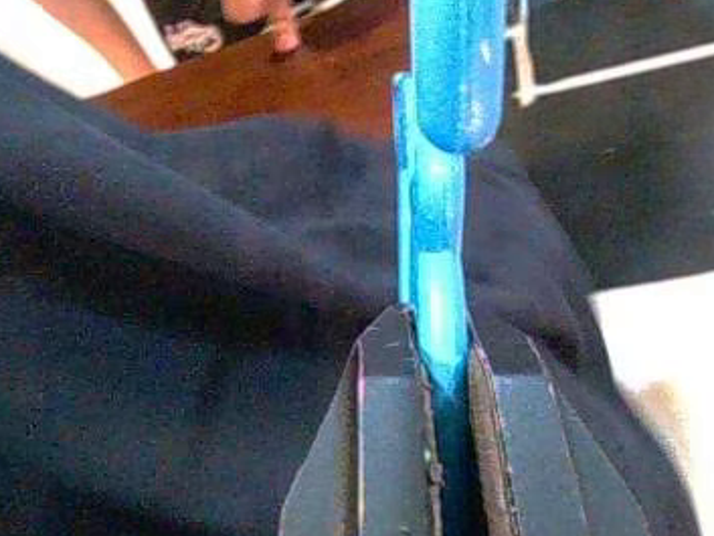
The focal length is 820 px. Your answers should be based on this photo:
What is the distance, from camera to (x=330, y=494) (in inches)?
3.01

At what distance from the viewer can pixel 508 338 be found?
95 mm

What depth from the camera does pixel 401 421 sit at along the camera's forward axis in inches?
3.14

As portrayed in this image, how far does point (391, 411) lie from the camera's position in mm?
81

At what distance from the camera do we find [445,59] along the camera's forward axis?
0.085 meters

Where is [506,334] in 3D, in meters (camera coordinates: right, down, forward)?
(0.018, 0.008, 0.097)

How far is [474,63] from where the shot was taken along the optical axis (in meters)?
0.085

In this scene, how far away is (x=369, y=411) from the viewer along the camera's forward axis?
8.2 cm

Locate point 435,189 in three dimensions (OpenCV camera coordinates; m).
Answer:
(0.009, -0.009, 0.092)

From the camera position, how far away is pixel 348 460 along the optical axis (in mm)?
79

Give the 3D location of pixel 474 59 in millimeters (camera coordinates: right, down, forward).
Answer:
(12, -22, 85)

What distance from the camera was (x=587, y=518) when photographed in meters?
0.071
